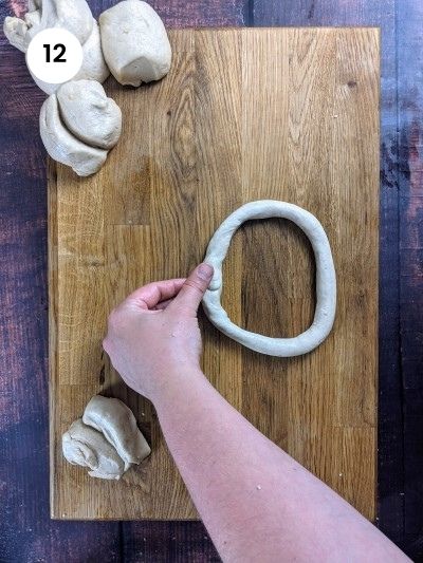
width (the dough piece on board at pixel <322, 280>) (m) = 0.13
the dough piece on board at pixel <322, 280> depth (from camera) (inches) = 31
